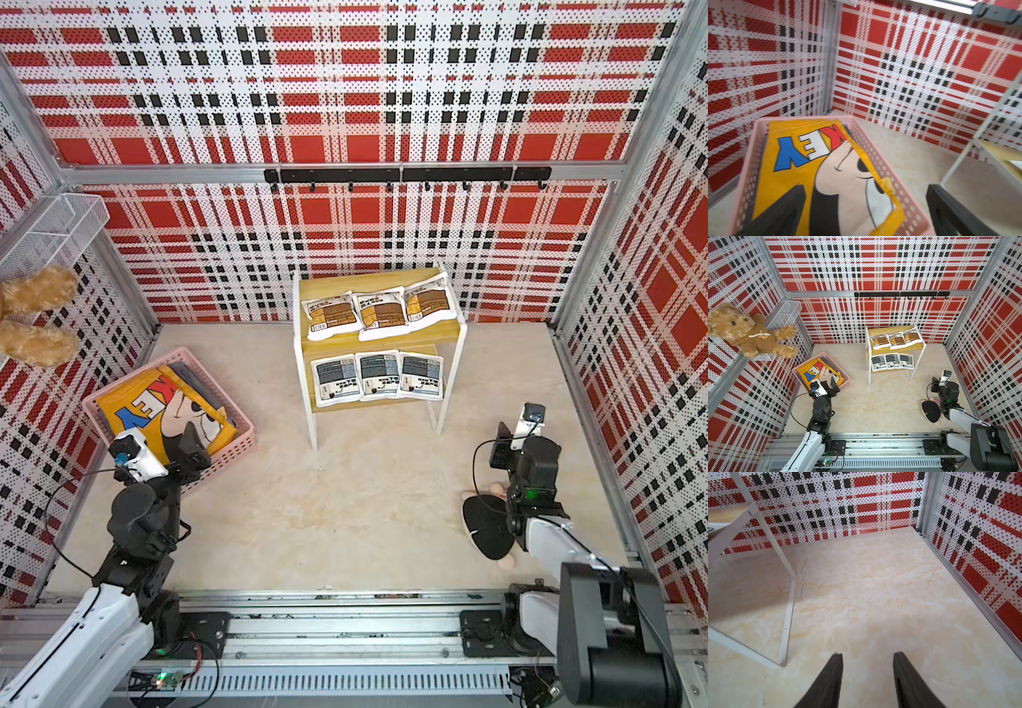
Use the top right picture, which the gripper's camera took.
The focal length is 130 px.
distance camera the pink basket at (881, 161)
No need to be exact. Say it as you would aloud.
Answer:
thirty-one centimetres
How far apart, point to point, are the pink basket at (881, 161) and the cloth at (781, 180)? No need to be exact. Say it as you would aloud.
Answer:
twenty centimetres
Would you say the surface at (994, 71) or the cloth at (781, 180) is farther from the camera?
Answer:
the surface at (994, 71)
